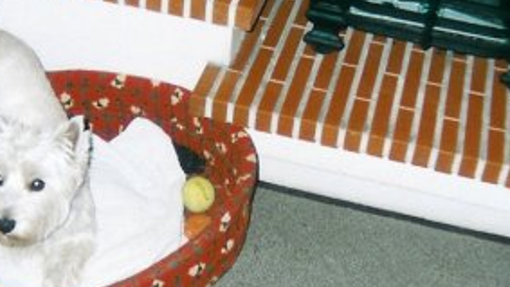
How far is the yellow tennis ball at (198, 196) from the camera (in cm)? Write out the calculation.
Endpoints: (198, 175), (198, 214)
Physical span ≈ 15.7 cm
Span in pixels = 214 - 175 = 39 px
Focal length ≈ 780 px
Distance = focal length * physical span / span in pixels = 780 * 15.7 / 39 = 314.0 cm
